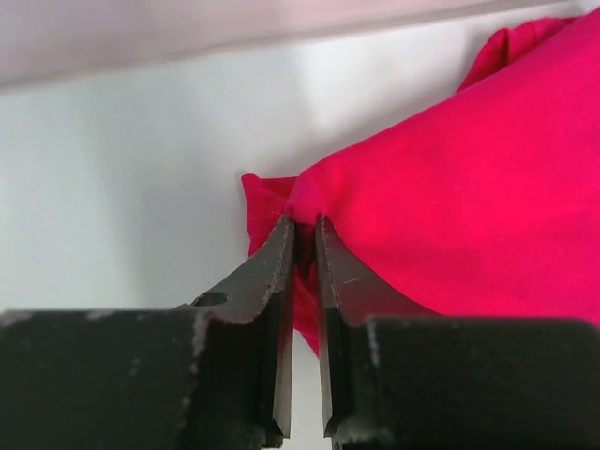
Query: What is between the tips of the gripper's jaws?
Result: A bunched-up part of the red cloth is between the jaw tips.
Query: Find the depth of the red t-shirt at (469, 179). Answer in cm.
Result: 17.2 cm
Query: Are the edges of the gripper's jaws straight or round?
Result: Straight
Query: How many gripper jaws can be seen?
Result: Two
